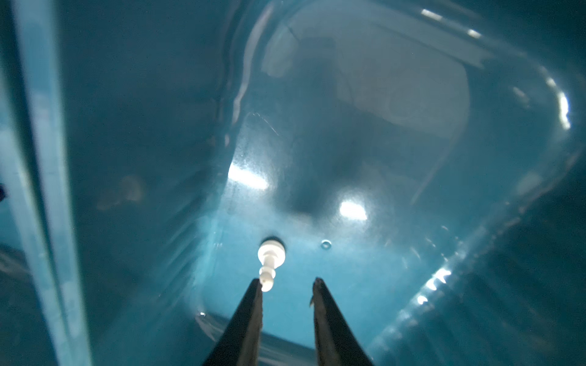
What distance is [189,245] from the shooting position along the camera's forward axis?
0.112m

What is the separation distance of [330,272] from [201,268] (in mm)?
82

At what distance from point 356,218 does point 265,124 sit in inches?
2.58

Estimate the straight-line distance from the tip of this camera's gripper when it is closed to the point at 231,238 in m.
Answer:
0.045

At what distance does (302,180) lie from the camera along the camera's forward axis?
0.103 metres

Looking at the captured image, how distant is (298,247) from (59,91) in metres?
0.111

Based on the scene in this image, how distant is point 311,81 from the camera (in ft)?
0.279

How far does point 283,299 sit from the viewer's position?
13.8 centimetres

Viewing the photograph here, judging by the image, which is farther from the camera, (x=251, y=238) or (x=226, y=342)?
(x=251, y=238)

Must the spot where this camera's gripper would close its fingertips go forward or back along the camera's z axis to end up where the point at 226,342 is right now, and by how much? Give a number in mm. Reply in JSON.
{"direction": "back", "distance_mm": 34}

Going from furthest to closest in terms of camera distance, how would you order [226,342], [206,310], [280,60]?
1. [206,310]
2. [280,60]
3. [226,342]

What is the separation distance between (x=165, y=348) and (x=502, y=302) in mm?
177

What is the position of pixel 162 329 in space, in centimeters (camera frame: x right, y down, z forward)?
(-7.0, 8.4, 11.7)

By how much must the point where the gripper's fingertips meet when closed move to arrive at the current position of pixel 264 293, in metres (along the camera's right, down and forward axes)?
(-0.014, 0.025, 0.044)

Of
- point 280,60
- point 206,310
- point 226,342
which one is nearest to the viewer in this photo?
point 226,342

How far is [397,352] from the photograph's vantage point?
0.429 feet

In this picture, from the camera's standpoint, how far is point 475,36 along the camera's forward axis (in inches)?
2.84

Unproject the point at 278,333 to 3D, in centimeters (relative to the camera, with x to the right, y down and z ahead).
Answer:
(-0.6, 11.3, 15.3)

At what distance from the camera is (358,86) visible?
3.31 inches

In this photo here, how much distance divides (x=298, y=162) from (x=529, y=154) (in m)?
0.097

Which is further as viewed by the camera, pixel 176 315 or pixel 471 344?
pixel 176 315

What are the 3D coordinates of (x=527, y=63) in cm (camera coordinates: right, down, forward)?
(8.7, -3.7, 7.3)

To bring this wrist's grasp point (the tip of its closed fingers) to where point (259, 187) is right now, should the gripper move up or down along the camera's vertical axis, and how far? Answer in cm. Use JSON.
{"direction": "up", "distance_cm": 4.3}

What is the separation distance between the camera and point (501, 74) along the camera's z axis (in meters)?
0.077

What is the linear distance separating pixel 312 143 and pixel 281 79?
2.9 centimetres

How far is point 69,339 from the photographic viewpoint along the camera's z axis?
62 mm

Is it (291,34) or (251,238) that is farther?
(251,238)
